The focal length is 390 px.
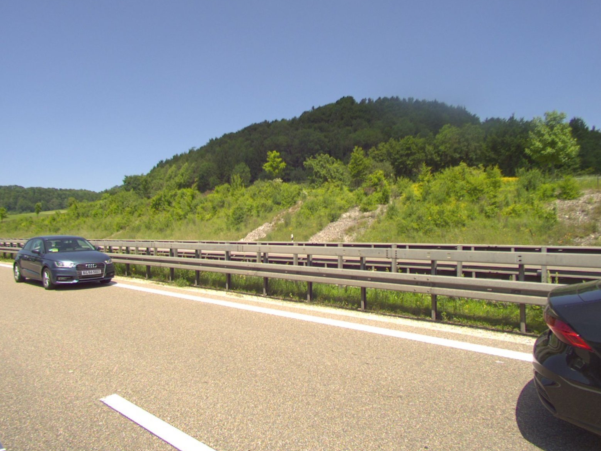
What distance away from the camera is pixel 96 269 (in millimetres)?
10402

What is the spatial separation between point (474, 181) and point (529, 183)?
3983 mm

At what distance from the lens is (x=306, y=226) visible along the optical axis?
127ft

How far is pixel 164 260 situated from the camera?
11.1m

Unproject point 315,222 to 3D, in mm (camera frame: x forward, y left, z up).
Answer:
(39731, -1511, 332)

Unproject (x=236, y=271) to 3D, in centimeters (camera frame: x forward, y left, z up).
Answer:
(926, 156, -109)

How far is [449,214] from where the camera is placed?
99.1 feet

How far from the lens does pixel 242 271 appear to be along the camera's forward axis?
9093 millimetres

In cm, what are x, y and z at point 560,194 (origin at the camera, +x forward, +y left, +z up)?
(3069, -1960, 229)

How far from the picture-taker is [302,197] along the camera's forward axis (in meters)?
44.5

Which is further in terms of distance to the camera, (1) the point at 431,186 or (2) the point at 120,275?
(1) the point at 431,186

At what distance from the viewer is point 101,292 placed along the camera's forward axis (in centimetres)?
918

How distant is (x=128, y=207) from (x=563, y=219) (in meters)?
67.0

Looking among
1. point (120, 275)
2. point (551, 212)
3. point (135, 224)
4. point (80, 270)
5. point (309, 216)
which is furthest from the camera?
point (135, 224)

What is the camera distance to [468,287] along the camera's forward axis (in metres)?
6.22

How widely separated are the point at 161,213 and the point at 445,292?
206 feet

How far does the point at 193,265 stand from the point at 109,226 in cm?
5987

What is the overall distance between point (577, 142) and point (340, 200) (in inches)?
837

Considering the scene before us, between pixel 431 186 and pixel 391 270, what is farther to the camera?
pixel 431 186

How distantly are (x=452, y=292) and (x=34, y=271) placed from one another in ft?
34.3

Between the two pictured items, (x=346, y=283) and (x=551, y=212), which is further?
(x=551, y=212)

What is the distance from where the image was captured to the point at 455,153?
82201mm

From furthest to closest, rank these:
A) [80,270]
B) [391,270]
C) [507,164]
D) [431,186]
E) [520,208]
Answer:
[507,164], [431,186], [520,208], [80,270], [391,270]
